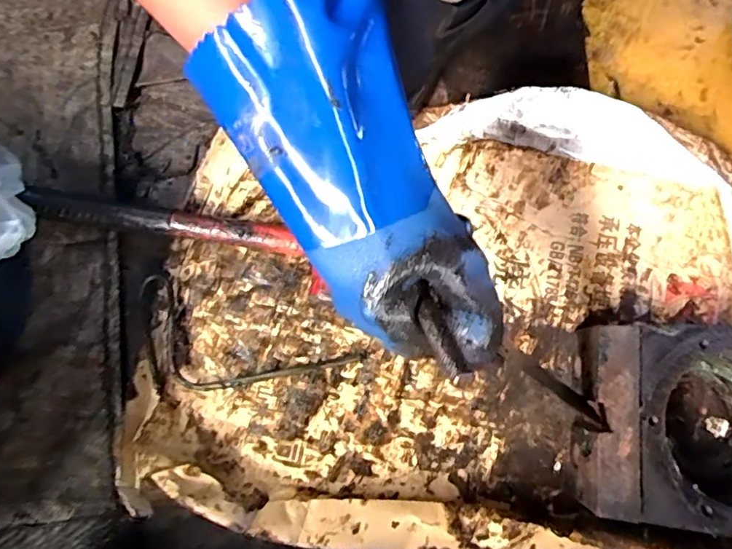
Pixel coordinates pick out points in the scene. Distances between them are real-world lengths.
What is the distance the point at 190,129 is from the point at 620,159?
44.2 cm

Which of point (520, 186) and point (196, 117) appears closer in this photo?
point (520, 186)

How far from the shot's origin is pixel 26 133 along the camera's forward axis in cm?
57.1

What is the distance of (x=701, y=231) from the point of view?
18.60 inches

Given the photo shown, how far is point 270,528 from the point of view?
0.45 m

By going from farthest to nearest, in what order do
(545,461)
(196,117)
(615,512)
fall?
1. (196,117)
2. (545,461)
3. (615,512)

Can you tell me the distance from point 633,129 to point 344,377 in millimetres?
365

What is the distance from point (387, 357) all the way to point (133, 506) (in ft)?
0.79

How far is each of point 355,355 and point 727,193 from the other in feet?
1.25

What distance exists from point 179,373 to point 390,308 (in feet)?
1.03

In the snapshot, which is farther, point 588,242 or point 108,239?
point 108,239

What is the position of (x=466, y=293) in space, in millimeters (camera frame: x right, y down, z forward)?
(52, 10, 267)

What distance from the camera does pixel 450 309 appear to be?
27.7cm

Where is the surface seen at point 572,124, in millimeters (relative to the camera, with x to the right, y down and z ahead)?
(206, -150, 512)

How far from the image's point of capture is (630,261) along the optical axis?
0.48m

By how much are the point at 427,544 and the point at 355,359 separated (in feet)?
0.55

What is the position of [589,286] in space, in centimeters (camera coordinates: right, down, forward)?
(21.3, 1.2, 48.7)

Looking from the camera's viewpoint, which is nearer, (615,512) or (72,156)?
(615,512)

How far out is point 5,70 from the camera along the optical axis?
1.923ft

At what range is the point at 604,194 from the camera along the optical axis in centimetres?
49.4

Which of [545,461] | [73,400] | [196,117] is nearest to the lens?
[545,461]

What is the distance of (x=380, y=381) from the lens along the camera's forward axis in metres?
0.49

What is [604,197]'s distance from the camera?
494 mm
